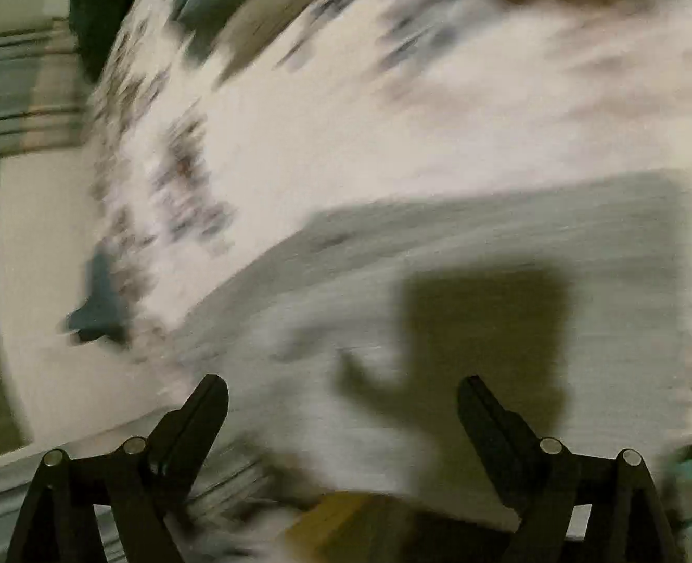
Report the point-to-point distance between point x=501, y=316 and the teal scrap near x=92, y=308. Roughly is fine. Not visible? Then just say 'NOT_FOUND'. 116cm.
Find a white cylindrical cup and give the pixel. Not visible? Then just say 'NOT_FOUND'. NOT_FOUND
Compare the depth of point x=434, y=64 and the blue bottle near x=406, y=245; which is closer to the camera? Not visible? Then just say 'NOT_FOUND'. NOT_FOUND
